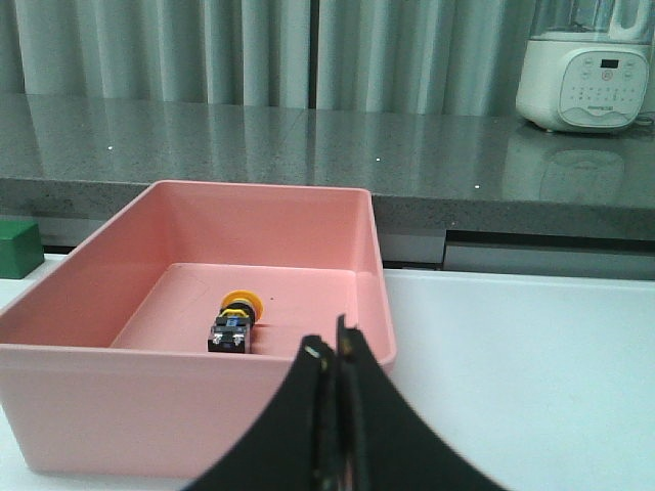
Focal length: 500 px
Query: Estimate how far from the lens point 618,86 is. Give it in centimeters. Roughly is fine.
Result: 87cm
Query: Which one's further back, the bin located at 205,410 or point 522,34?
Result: point 522,34
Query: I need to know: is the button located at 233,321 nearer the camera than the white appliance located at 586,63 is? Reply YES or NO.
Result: YES
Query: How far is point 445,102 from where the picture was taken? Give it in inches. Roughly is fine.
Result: 46in
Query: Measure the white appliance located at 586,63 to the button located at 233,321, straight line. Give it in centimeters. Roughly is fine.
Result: 77cm
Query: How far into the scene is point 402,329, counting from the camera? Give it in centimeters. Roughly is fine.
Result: 49cm
